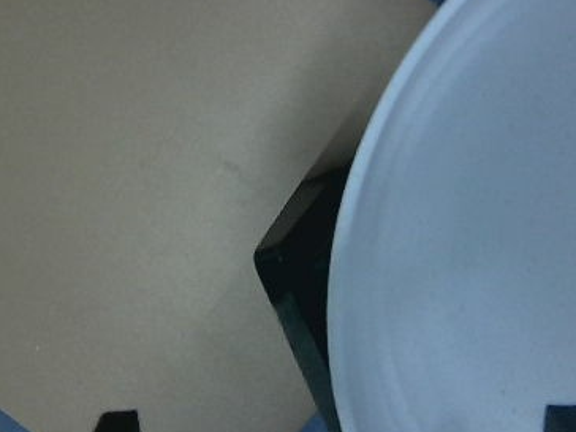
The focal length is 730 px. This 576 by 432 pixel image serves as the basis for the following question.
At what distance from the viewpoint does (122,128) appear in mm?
256

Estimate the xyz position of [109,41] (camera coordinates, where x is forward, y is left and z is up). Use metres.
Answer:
(0.248, 0.061, 0.060)

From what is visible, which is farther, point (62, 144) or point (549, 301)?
point (62, 144)

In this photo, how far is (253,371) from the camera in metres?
0.27

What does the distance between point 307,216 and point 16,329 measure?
0.483 feet

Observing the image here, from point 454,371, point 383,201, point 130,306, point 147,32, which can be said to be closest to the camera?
point 383,201

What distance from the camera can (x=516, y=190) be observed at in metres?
0.20

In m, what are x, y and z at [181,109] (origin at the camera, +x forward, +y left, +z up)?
(0.251, 0.037, 0.037)

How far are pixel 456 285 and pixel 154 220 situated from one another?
4.44 inches

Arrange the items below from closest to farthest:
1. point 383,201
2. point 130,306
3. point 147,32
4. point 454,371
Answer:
point 383,201 → point 454,371 → point 147,32 → point 130,306

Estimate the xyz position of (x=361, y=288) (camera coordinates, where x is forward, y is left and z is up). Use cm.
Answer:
(18.3, -1.8, -1.8)

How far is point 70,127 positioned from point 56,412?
115 mm

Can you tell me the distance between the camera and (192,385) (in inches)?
11.04

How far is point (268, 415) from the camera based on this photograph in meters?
0.28

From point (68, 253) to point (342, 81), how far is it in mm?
120

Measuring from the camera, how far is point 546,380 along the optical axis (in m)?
0.22

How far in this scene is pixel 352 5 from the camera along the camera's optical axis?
0.760ft

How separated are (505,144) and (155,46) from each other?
12.1 cm

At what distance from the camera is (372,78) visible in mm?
237

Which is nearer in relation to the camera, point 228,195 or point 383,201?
point 383,201

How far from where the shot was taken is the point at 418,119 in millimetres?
180

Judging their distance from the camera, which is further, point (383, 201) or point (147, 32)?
point (147, 32)

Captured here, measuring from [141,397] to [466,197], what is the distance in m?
0.15
